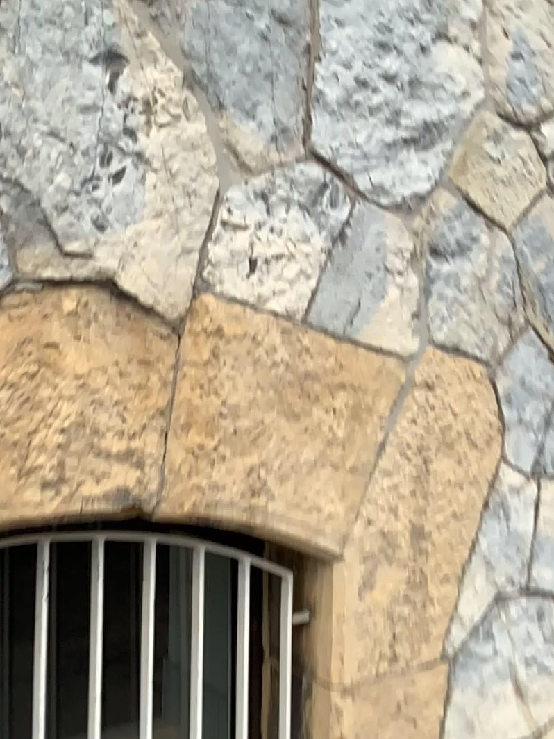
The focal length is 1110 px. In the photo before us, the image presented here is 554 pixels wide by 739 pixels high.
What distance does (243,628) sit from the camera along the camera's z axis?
2133 millimetres

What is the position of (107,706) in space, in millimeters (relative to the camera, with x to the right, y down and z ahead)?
(-355, 704, 2335)

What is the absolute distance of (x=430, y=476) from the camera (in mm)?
2324

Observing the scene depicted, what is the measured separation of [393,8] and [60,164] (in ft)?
2.71

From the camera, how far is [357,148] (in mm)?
2161

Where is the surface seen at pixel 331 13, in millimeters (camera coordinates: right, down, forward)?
(106, -688, 2117)

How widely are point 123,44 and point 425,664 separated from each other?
1385mm

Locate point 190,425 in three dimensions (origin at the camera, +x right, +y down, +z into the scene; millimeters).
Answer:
(-153, 98, 1966)

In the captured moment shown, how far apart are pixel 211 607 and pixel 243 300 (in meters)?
0.60

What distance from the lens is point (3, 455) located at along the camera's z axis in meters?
1.75

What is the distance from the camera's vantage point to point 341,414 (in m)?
2.17

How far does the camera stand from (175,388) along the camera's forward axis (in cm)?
194

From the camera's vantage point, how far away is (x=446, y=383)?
7.64ft

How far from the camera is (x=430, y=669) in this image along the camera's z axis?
7.72 feet

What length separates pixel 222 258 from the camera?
1.99 meters
